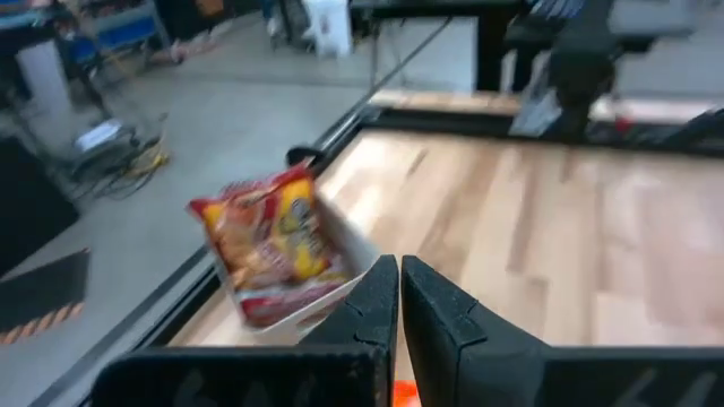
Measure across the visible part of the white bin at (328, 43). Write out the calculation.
Real span: about 46.6 cm
Edges: (311, 29), (350, 25)
Apparent span = sqrt((350 - 311)^2 + (29 - 25)^2) = 39 px
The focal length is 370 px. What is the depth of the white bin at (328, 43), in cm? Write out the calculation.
Distance from the camera = focal length * real span / apparent span = 370 * 46.6 / 39 = 442.1 cm
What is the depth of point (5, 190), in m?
1.92
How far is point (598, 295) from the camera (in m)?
0.37
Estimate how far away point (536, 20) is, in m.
0.85
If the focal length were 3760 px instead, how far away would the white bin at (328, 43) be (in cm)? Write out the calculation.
Distance from the camera = focal length * real span / apparent span = 3760 * 46.6 / 39 = 4492.7 cm
